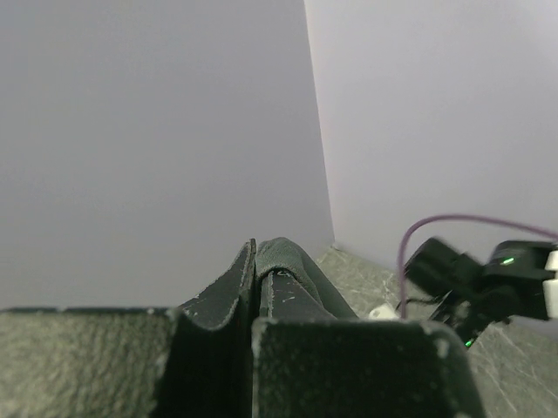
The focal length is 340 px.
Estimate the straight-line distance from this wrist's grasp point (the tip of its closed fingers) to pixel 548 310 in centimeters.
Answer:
35.2

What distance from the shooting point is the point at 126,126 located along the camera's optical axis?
568 millimetres

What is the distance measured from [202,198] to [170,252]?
0.424ft

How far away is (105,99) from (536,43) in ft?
2.189

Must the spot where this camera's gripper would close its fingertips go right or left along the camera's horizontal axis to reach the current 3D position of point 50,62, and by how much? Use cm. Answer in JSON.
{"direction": "left", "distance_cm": 31.1}

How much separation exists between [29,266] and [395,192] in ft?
2.462

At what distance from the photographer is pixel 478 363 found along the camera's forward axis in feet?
2.210

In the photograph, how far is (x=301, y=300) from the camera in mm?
86

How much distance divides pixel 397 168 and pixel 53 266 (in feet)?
2.337

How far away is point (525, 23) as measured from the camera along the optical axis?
1.670 feet

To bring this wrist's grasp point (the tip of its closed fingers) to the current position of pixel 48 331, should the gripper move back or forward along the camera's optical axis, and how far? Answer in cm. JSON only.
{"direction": "back", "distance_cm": 11.7}

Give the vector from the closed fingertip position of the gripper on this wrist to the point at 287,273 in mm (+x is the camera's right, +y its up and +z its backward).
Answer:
(9, -2, 40)

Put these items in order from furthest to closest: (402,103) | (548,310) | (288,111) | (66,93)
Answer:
(288,111), (402,103), (66,93), (548,310)

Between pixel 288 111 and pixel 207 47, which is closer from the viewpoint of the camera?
pixel 207 47

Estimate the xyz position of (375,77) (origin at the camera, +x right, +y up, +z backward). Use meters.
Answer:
(0.208, 0.284, -0.722)

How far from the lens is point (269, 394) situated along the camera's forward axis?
0.029 m

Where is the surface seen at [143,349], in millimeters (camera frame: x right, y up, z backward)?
(-13, -13, -32)

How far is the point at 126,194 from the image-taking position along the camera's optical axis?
60.1 centimetres

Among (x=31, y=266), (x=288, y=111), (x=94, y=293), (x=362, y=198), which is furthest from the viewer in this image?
(x=362, y=198)

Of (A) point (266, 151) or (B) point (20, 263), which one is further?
(A) point (266, 151)

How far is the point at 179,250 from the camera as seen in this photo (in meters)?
0.703

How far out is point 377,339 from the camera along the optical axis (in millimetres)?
32

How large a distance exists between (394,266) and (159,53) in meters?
0.772

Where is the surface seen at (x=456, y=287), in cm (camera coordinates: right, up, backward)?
(21.9, -9.4, -41.4)

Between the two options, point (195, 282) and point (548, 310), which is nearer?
point (548, 310)

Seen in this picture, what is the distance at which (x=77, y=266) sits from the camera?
1.883 ft

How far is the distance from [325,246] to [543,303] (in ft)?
2.386
